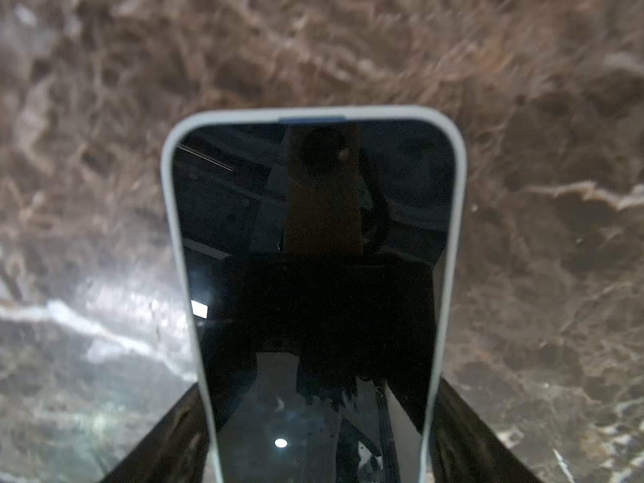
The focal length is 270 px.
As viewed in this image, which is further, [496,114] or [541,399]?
[541,399]

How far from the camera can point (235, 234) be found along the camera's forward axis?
79mm

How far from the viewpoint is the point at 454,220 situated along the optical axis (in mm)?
83

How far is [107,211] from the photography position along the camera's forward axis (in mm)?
76

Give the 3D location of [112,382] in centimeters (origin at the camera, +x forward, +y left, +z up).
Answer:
(9.3, 7.2, -4.5)

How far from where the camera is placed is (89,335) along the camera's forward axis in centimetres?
8.7

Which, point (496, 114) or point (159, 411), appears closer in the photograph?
point (496, 114)

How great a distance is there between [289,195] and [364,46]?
1.59 inches

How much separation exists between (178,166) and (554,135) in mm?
107

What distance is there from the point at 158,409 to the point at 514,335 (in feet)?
0.43

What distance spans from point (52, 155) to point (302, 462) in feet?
0.37

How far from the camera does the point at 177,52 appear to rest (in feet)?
0.22

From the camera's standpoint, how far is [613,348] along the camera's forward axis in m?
0.10

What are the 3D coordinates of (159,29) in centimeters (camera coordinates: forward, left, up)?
(6.4, 3.9, 4.8)

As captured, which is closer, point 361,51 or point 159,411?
point 361,51

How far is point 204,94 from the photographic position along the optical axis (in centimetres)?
6.9

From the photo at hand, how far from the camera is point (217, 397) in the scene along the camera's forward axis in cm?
8.5
